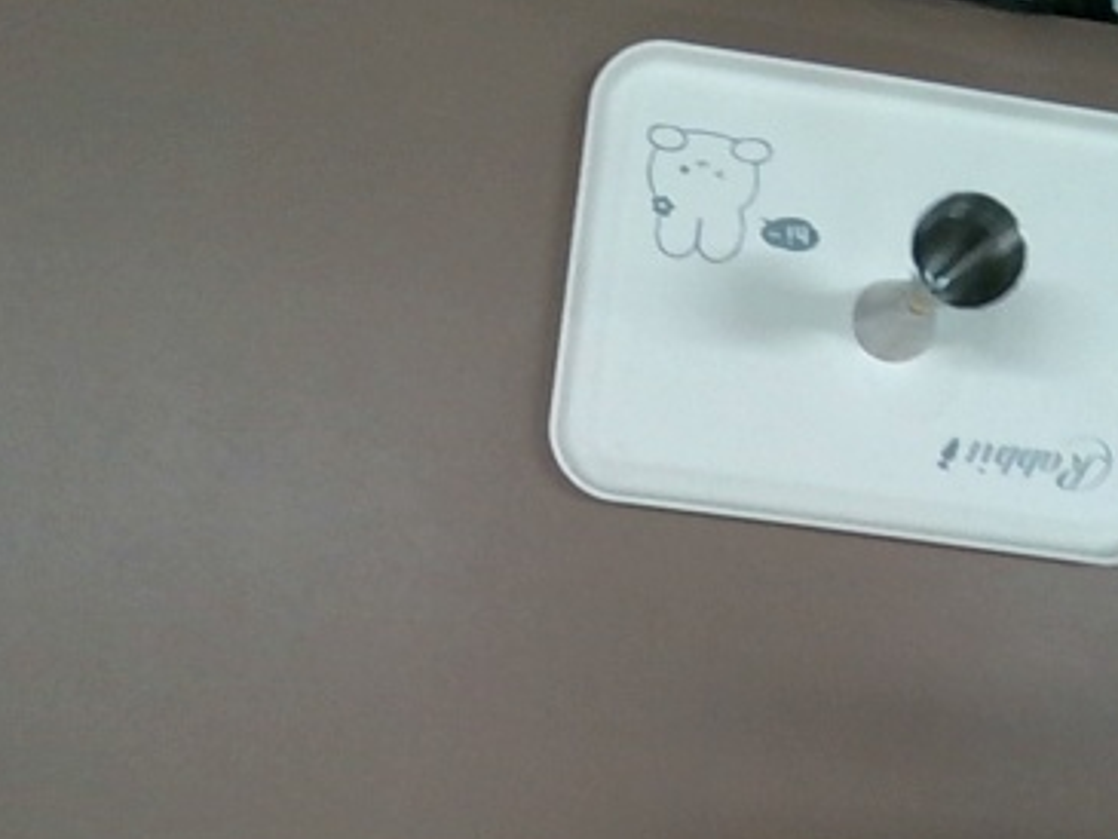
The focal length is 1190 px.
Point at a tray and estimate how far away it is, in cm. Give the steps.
Location: (699, 402)
Opposite edges: (852, 530), (910, 81)
Span in pixels = √((910 - 852)² + (530 - 81)²) = 453 px
True span ≈ 22.2 cm
Depth = focal length · true span / span in pixels = 1190 · 22.2 / 453 = 58.3 cm
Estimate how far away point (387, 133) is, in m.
0.563
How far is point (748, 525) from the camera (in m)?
0.577
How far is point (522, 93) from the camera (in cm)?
56.8
